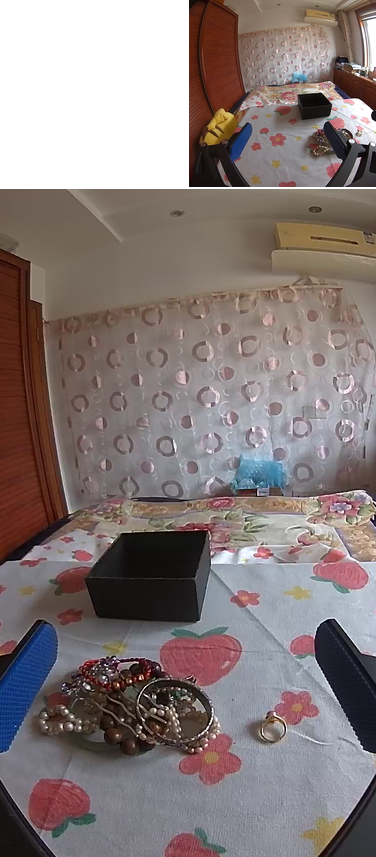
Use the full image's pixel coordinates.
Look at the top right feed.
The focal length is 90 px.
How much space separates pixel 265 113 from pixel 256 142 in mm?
173

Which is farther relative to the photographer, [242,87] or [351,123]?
[242,87]

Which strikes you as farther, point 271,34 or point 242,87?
point 271,34

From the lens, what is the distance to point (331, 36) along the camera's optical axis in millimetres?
1710

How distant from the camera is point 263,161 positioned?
186 mm

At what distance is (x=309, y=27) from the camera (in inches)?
66.24

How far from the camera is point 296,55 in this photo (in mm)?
2002

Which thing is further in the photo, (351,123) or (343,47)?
(343,47)

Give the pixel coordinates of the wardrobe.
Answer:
(202, 72)

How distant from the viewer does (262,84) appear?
2283mm

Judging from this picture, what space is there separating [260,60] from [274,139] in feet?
6.886

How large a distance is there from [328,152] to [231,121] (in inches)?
24.10

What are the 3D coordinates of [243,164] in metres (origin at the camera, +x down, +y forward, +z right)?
(0.197, 0.173, -0.115)

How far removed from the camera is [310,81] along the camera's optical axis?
2.155 meters

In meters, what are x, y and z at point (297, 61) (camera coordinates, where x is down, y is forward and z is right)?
(-0.800, 2.062, 0.365)

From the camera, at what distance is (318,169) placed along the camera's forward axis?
0.144 metres

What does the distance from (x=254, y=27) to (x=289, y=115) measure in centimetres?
237.5

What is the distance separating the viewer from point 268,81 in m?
2.251
